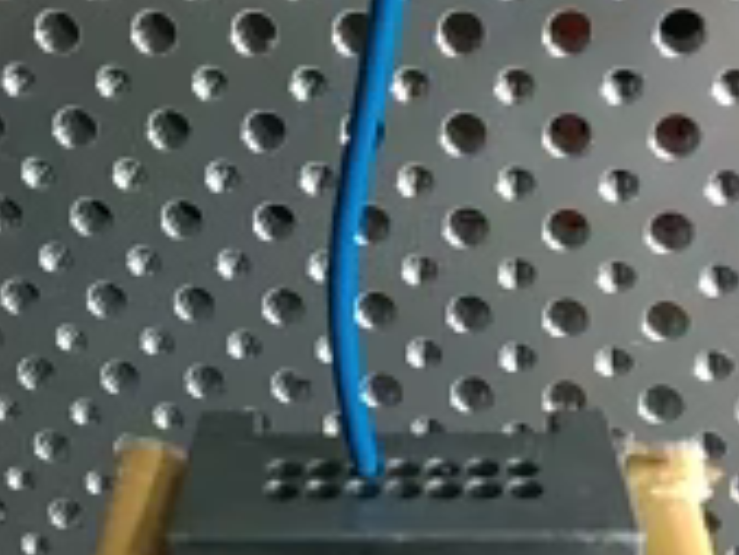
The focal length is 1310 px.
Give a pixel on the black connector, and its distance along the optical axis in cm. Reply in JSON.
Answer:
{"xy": [400, 535], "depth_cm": 11.3}

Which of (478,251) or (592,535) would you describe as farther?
(478,251)

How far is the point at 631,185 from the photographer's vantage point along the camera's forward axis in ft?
0.835

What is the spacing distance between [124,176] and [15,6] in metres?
0.039

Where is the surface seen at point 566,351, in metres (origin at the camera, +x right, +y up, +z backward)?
(0.041, -0.015, -0.270)

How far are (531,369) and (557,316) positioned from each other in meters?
0.013

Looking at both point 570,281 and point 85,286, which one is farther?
point 85,286

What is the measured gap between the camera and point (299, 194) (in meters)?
0.264

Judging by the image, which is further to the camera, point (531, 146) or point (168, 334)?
point (168, 334)

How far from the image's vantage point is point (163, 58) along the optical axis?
0.838 feet

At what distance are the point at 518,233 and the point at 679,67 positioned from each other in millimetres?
45

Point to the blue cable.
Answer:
[356, 181]

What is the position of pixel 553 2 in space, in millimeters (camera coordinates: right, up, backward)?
(33, 49, -236)

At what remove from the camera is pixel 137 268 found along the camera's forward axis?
280 mm

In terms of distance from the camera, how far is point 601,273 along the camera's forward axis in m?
0.262

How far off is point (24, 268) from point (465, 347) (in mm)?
96

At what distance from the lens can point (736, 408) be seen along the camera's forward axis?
0.268 m

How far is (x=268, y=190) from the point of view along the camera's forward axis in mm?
265

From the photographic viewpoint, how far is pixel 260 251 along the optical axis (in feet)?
0.891
